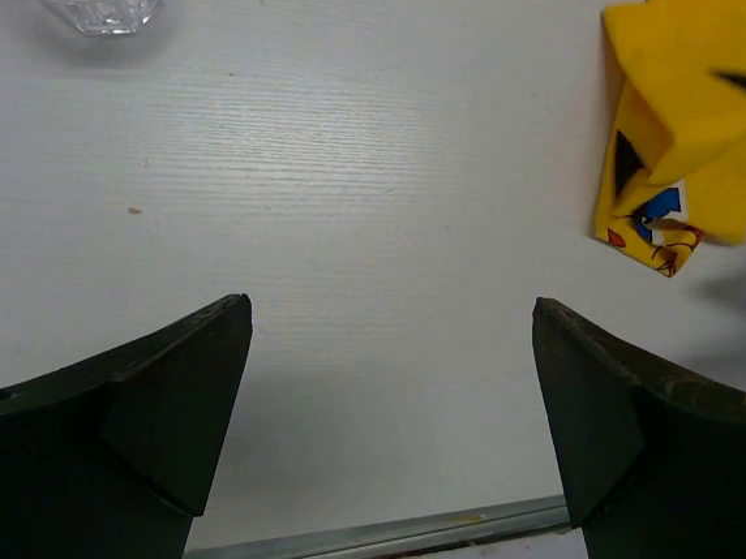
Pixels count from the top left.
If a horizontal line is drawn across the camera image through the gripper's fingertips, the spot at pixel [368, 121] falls above it.
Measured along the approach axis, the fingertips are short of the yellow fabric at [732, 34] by 339 mm.
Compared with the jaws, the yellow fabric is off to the right.
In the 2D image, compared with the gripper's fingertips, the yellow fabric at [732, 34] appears higher.
